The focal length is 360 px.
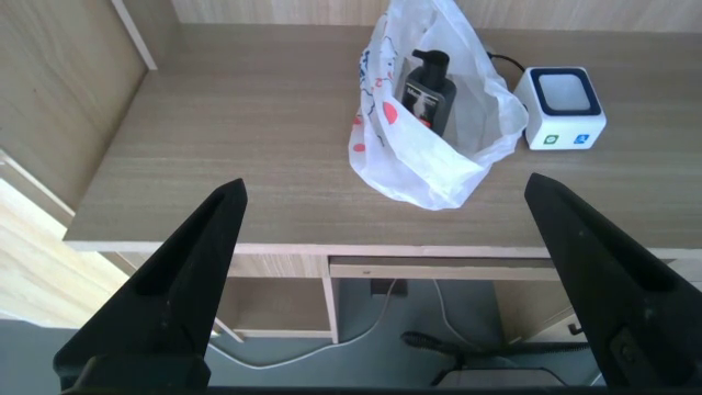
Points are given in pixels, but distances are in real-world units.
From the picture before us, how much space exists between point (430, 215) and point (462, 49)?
26.5 centimetres

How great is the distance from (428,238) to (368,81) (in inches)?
8.73

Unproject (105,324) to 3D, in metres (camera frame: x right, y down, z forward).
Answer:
(-0.048, 0.024, 0.073)

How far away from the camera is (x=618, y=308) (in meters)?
0.085

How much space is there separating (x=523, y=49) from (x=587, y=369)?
89.0 cm

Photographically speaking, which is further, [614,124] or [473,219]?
[614,124]

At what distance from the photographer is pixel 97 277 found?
25.38 inches

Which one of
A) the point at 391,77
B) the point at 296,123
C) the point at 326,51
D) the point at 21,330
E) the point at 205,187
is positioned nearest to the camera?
the point at 391,77

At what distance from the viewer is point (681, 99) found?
0.584m

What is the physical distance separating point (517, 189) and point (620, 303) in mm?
427

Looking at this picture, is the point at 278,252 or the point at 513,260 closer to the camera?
the point at 278,252

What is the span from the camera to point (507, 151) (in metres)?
0.431

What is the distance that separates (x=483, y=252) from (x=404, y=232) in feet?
0.320

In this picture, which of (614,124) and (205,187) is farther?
(614,124)

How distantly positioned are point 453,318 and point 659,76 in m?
0.741

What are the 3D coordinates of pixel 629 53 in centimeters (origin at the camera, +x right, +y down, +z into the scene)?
(50.4, -27.2, 65.2)

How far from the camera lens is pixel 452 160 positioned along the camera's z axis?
38.8 centimetres

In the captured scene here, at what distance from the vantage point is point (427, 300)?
1089 mm

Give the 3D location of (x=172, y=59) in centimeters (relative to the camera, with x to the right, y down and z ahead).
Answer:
(-29.6, -24.4, 61.5)

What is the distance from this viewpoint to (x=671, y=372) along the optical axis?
0.071 m

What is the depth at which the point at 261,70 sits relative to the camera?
1.975 feet

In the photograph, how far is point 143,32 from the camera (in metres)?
0.554

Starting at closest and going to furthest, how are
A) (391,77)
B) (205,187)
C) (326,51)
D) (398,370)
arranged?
(391,77)
(205,187)
(326,51)
(398,370)
